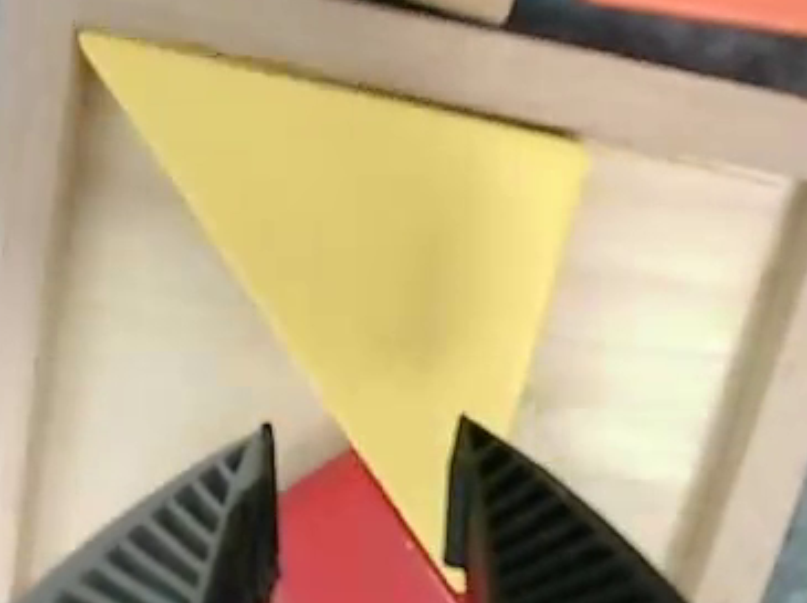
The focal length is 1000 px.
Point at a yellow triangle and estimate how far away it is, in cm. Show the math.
Position in the image: (390, 226)
Opposite edges: (256, 302), (509, 127)
Apparent size = √((509 − 256)² + (302 − 127)²) = 308 px
Physical size ≈ 4.1 cm
Distance = focal length × physical size / apparent size = 1000 × 4.1 / 308 = 13.3 cm
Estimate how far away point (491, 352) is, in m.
0.14
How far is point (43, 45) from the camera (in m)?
0.13
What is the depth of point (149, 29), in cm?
13.0
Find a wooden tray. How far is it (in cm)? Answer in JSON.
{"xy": [739, 208], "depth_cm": 13.9}
